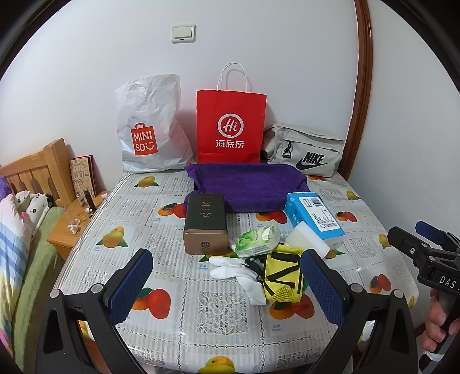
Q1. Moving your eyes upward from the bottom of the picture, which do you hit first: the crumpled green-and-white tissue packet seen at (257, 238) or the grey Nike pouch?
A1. The crumpled green-and-white tissue packet.

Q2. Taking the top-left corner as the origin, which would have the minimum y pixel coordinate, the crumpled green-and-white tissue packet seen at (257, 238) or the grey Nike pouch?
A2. The grey Nike pouch.

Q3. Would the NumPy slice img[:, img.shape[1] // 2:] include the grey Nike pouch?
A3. Yes.

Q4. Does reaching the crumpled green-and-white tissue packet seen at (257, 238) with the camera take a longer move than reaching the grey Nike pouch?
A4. No.

